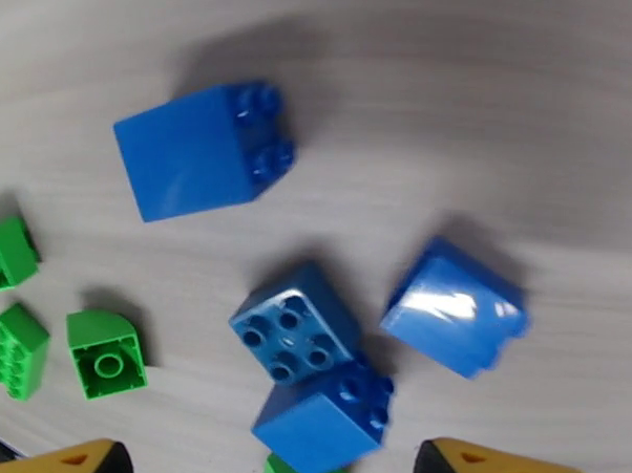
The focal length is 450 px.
Relative to the gripper's fingertips, the more distant of the green brick at pixel (104,341) and the blue lego at pixel (211,149) is the green brick.
direction to move the blue brick at pixel (296,326) to reach the green brick at pixel (104,341), left or right: left
Along the image's vertical axis, the blue brick at pixel (296,326) is displaced from the blue lego at pixel (211,149) in this direction: down.
